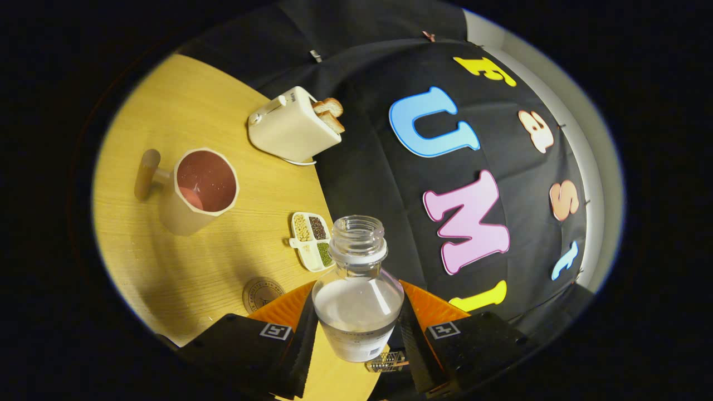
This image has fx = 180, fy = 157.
**Camera distance of the bottle seen at <357, 289> in inches?**
3.9in

**Along the viewing direction, how far away is the point at <232, 142> in inches?**
11.1in

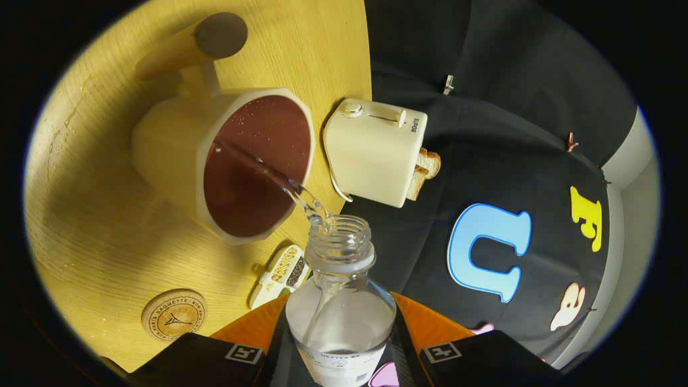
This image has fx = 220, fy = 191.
**Camera distance of the point at <511, 170> in inches?**
25.1in

**Along the viewing direction, how far away is the large cream cup seen at <179, 149> in inches?**
2.3in

